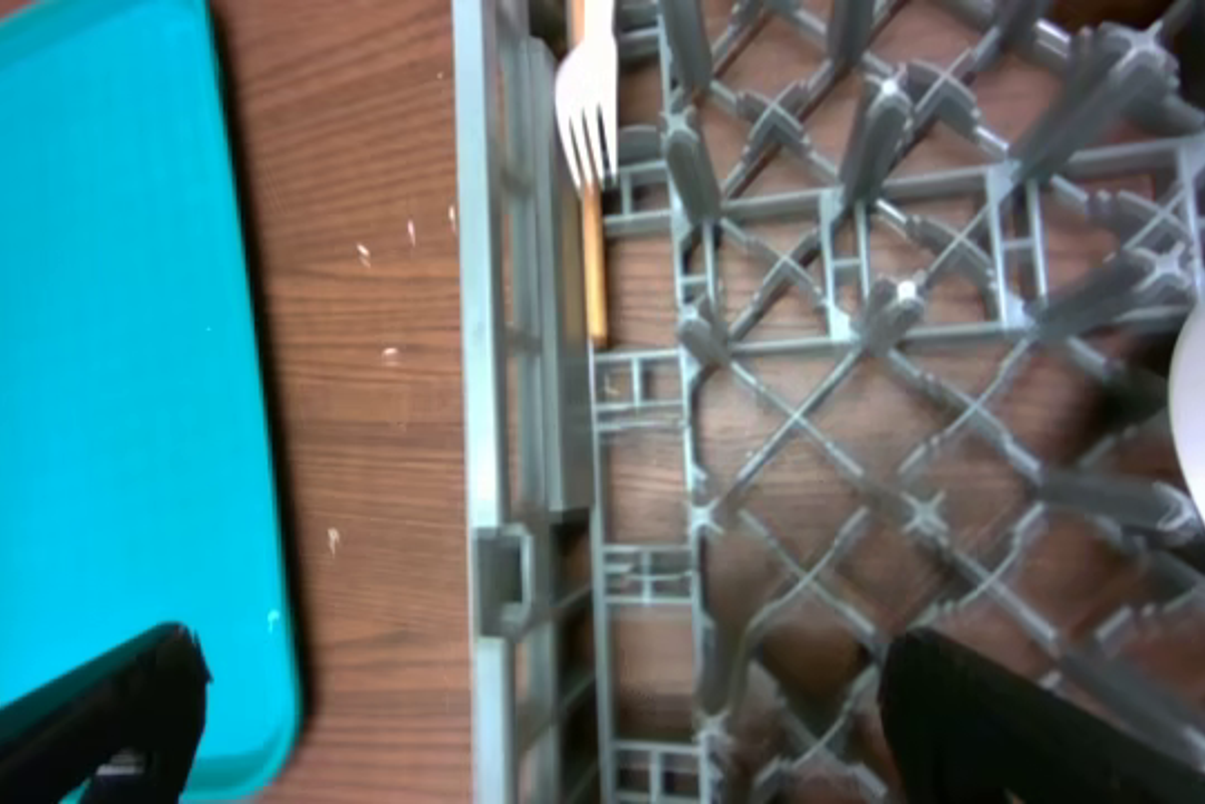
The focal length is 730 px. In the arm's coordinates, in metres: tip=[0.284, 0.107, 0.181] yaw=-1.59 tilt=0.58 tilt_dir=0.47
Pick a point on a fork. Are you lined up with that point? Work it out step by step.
Fork: at (585, 81)
Going straight down, the gripper lands at: (688, 529)
Error right in the picture ≈ -0.028 m
Error up in the picture ≈ 0.150 m
Picture right, in the arm's axes = (cos(yaw), sin(yaw)) = (cos(-1.59), sin(-1.59)) = (-0.019, -1.000)
Picture up, in the arm's axes = (-sin(yaw), cos(yaw)) = (1.000, -0.019)
Move = error right × picture right + error up × picture up = -0.028 × (-0.019, -1.000) + 0.150 × (1.000, -0.019) = (0.151, 0.025) m
Target = tip + move = (0.284, 0.107) + (0.151, 0.025) = (0.435, 0.132) m
Distance to move = √(0.151² + 0.025²) = 0.153 m
Lined up (within 0.02 m)? 0.153 ≥ 0.02, so no
